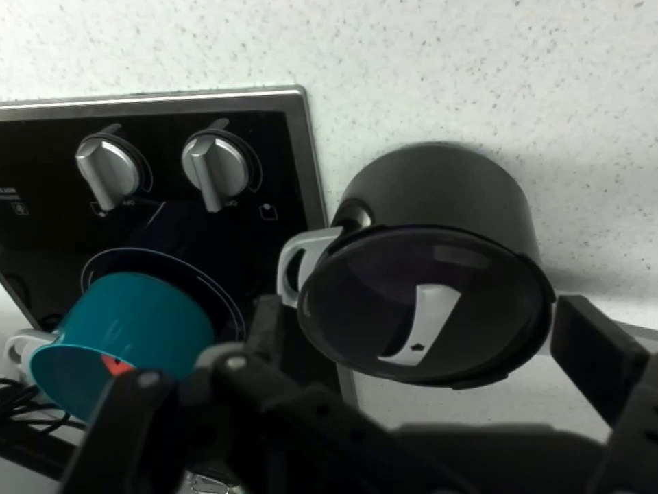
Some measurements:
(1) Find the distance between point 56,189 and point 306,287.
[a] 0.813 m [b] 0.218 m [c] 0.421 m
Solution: b
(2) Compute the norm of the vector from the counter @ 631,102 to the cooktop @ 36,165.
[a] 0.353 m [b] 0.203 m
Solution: a
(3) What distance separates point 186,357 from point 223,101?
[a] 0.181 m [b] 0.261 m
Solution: a
